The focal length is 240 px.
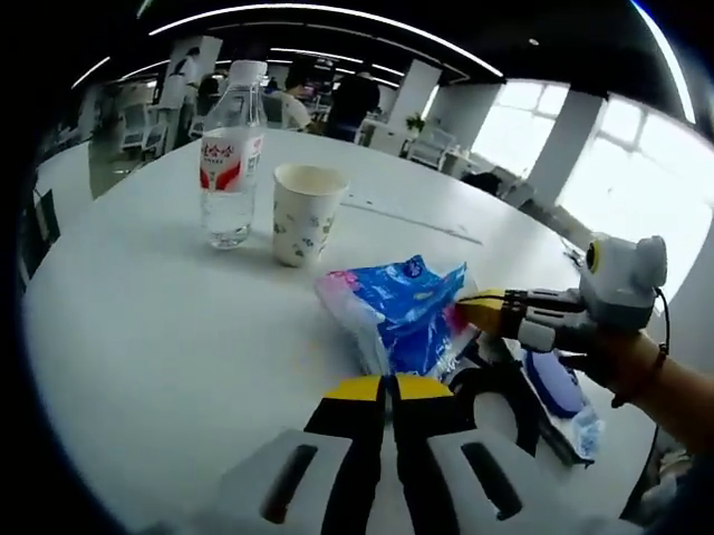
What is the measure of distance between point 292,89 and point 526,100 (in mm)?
3434

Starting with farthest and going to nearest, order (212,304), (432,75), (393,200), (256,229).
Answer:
(432,75) > (393,200) > (256,229) > (212,304)

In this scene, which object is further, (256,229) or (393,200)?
(393,200)

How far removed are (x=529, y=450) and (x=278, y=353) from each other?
0.716ft

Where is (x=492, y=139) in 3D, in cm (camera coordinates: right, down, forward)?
(191.8, -231.6, 323.5)

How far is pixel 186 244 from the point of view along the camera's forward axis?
0.595 ft

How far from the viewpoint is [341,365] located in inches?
6.19

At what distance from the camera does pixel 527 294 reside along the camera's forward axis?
0.19 m

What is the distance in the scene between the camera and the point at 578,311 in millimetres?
152

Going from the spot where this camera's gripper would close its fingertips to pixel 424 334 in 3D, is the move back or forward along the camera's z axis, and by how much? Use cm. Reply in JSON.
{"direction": "forward", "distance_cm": 2.3}

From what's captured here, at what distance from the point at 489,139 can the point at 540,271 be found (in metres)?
4.00

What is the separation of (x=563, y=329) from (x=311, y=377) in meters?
0.18

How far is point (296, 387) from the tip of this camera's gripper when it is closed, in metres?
0.06

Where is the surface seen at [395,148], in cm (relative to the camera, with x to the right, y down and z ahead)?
(19.2, -161.3, 271.1)

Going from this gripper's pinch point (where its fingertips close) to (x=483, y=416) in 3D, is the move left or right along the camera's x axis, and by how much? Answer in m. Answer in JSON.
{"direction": "right", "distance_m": 0.086}

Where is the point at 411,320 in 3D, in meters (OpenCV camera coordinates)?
(0.020, 0.029, 0.150)

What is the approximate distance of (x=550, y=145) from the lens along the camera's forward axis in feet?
6.92

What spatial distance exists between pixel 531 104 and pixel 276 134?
3.85 meters

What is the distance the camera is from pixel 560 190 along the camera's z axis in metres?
2.00

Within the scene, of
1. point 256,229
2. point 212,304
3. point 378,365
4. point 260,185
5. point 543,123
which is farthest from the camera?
point 543,123

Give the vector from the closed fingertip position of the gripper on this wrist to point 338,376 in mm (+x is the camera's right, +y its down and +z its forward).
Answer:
(-26, 19, 25)

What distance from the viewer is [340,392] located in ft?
0.30

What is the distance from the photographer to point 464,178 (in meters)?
2.41

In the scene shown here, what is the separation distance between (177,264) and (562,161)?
324.5 cm

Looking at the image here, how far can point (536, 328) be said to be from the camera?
149mm

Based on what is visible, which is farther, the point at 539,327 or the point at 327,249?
the point at 327,249

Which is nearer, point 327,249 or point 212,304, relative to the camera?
point 212,304
